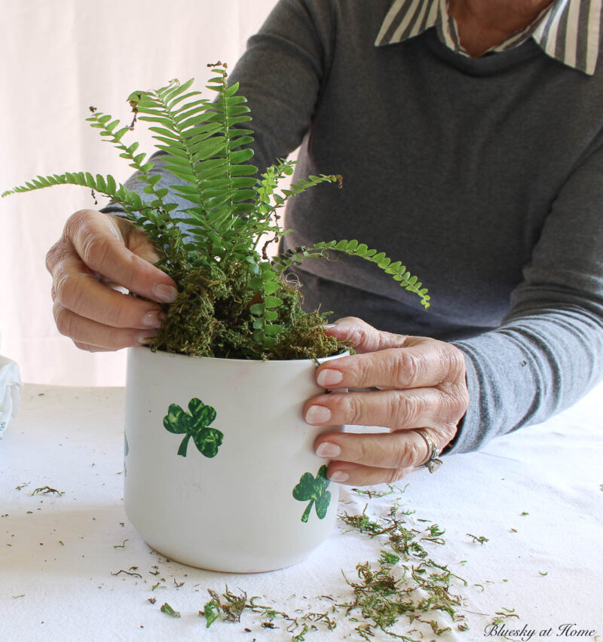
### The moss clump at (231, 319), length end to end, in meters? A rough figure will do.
0.13 m

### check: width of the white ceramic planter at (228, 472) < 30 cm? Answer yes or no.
Yes

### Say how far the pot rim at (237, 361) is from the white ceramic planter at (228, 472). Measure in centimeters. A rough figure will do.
8 cm

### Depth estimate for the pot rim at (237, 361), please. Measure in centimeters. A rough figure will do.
60 cm

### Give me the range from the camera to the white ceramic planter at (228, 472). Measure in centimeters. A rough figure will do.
61 cm

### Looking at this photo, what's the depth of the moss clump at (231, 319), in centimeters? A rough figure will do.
64 cm

